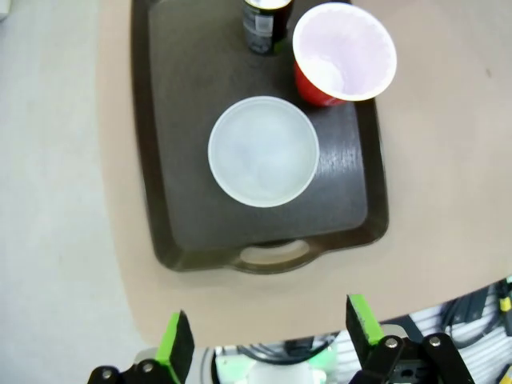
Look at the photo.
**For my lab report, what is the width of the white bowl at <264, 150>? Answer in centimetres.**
11 cm

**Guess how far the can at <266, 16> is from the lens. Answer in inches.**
9 in

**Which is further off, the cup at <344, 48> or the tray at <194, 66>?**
the tray

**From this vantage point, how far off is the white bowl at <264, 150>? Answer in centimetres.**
33 cm

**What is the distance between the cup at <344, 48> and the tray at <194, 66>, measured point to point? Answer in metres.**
0.18 m

